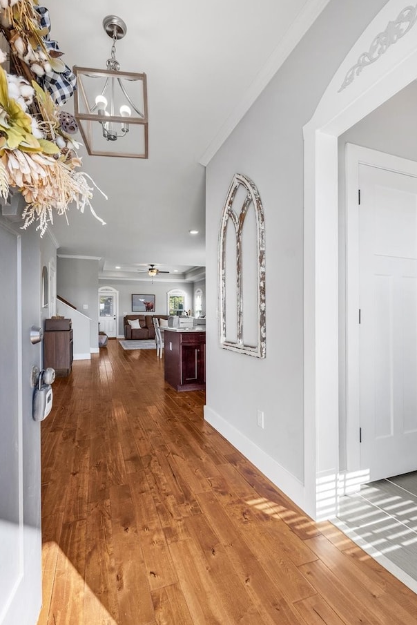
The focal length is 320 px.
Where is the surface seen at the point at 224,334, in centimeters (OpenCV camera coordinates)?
(14, 20, 281)

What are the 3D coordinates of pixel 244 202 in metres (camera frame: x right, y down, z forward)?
(0.28, -0.84, 2.45)

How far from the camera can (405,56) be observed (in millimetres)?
1169

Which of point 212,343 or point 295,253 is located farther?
point 212,343

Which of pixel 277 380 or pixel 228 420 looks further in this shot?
pixel 228 420

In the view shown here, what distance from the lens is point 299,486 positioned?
178 centimetres

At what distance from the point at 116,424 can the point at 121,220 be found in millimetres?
3533

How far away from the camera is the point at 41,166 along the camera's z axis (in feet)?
2.28

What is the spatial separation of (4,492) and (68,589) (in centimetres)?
74

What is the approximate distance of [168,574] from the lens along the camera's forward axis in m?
1.32

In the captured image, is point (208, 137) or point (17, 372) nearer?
point (17, 372)

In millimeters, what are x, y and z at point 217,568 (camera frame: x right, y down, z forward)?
(40, 1096, 1351)

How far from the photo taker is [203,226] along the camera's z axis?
18.9ft

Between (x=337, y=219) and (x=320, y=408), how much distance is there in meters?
1.03

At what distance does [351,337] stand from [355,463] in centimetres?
76

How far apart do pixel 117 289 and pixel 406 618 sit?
13168mm

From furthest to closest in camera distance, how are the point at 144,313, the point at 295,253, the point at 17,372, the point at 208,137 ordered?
the point at 144,313 → the point at 208,137 → the point at 295,253 → the point at 17,372

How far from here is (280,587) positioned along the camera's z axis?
4.10 feet

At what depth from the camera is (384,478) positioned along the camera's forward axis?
2.05 m

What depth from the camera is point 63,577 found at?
130cm

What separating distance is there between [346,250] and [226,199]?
4.05ft

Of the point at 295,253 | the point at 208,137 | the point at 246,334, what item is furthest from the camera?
the point at 208,137

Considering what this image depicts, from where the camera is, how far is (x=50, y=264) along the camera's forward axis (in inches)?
256
